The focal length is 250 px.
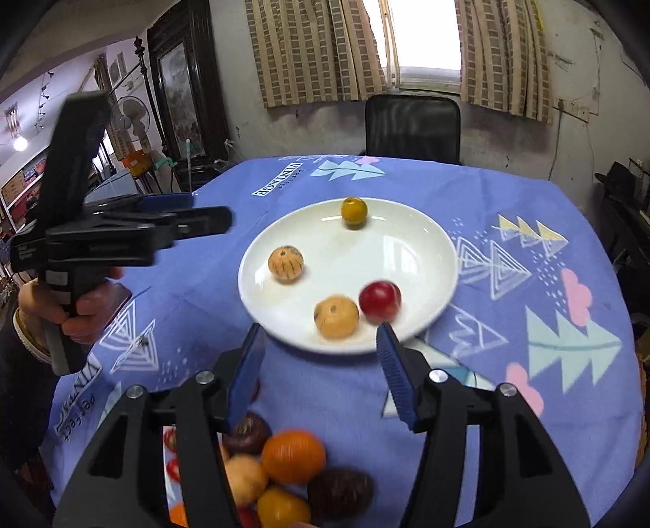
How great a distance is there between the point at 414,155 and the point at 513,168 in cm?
61.0

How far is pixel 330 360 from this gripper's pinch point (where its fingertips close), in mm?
109

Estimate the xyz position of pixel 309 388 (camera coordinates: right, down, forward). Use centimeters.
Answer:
(-1.1, 11.1, 20.5)

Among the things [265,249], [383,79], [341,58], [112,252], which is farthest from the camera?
[383,79]

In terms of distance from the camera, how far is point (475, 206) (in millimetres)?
360

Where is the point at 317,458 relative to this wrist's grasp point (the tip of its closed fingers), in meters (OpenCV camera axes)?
(-0.004, 0.096, 0.005)

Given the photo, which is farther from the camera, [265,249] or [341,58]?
[341,58]

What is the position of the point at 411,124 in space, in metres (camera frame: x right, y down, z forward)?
(0.385, -0.610, 0.906)

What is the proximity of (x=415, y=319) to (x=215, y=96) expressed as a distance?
1708mm

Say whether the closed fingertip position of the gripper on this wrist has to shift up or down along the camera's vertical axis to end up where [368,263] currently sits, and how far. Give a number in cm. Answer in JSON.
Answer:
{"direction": "up", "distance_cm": 3.9}

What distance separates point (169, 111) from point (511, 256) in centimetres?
206.4

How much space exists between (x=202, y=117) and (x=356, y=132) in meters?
0.980

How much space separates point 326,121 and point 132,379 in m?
1.430

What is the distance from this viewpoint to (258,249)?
1.077 ft

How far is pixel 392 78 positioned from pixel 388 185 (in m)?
0.921

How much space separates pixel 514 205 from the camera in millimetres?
340

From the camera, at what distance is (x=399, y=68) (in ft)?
2.918

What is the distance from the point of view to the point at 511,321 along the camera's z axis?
0.688ft

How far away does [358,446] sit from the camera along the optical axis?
16.0 centimetres

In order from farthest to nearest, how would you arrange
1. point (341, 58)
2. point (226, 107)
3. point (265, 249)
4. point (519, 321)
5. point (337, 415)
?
1. point (226, 107)
2. point (341, 58)
3. point (265, 249)
4. point (519, 321)
5. point (337, 415)

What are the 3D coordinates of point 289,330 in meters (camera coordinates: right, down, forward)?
(-0.032, 0.065, 0.242)

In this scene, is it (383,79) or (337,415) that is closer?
(337,415)

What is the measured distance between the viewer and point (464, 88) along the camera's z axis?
0.744 meters

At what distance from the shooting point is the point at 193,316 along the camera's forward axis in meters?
0.288

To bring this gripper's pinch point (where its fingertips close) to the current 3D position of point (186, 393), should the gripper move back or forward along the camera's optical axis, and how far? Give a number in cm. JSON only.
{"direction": "back", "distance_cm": 6.7}

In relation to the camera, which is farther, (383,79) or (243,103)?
(243,103)

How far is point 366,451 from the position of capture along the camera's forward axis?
0.510 feet
